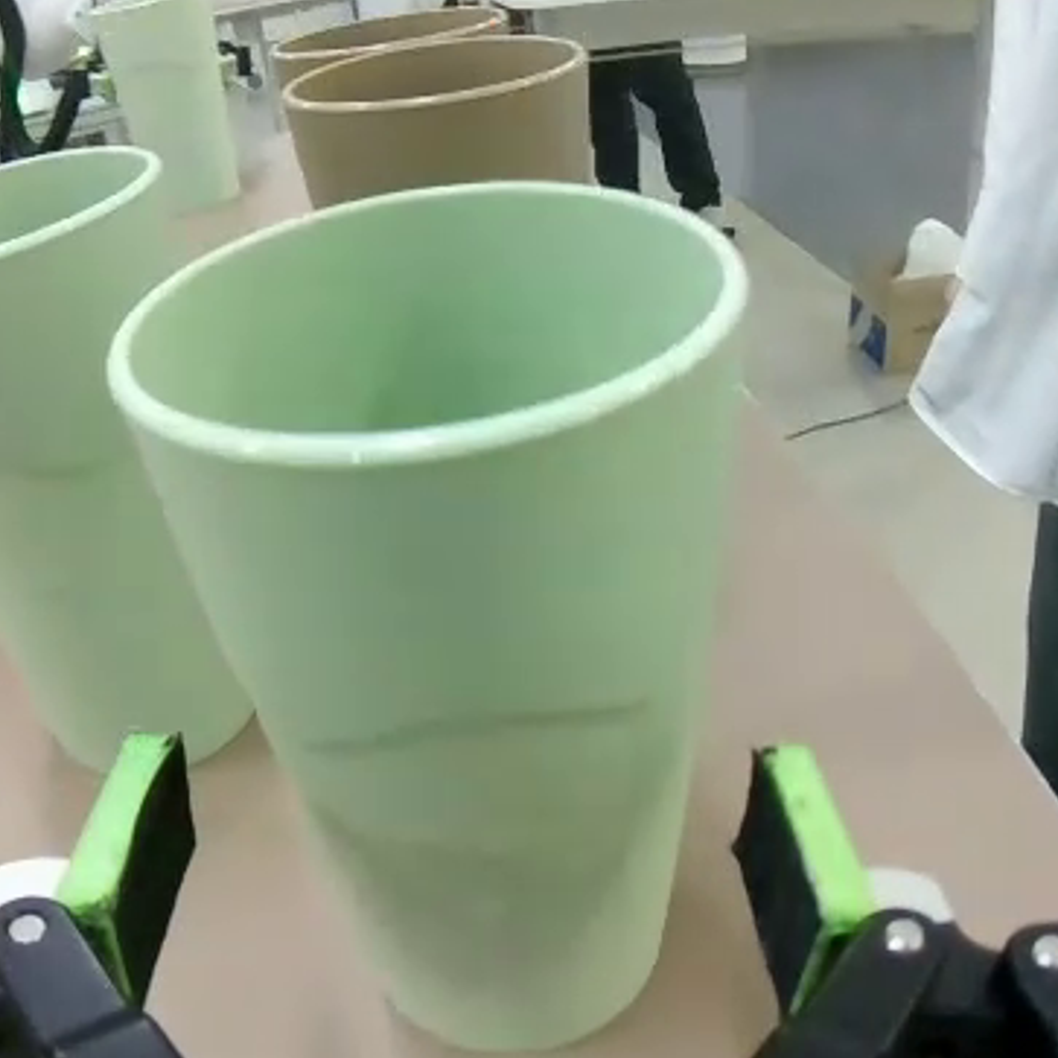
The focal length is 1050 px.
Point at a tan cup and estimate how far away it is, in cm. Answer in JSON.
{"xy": [485, 106], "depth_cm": 25.4}
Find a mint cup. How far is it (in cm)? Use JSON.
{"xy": [438, 359], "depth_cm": 19.2}
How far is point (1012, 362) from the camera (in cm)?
49.0
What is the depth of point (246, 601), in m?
0.131
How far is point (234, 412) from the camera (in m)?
0.171
